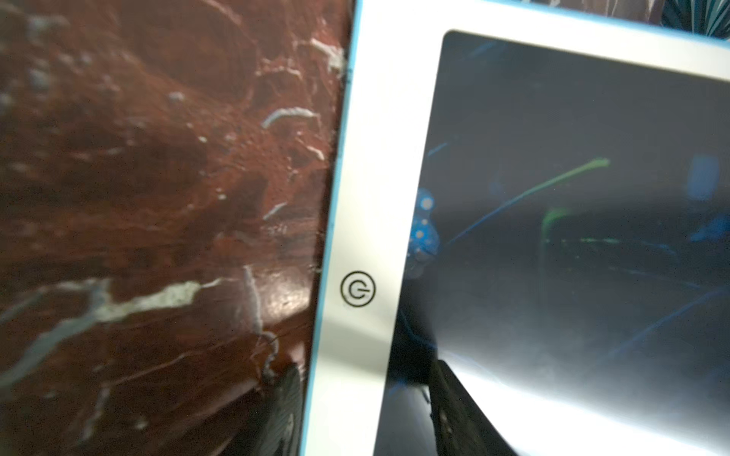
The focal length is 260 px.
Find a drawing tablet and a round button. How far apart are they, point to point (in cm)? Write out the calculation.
Drawing tablet: pixel (599, 143), depth: about 8.8 cm
Round button: pixel (358, 284), depth: about 9.8 cm
Difference across the image: about 9.6 cm
Depth difference = 9.8 - 8.8 = 1.0 cm
Straight-line distance = sqrt(difference across the image^2 + depth difference^2) = sqrt(9.6^2 + 1.0^2) = 9.7 cm
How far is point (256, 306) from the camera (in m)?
0.08
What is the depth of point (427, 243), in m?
0.10
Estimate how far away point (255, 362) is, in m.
0.09
